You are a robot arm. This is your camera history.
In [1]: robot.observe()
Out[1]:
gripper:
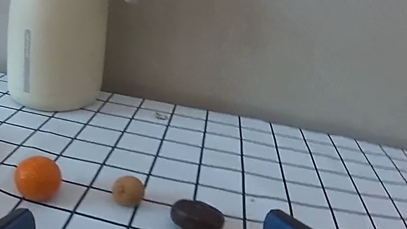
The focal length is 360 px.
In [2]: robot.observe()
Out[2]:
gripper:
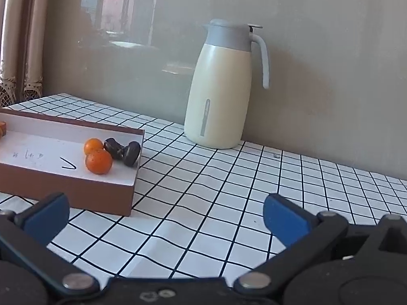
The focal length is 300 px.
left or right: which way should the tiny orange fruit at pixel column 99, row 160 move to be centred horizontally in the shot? right
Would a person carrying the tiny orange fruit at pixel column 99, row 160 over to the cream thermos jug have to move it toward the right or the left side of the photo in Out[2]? right
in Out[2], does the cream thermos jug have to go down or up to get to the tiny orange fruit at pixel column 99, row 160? down
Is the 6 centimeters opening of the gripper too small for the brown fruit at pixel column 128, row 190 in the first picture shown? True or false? false
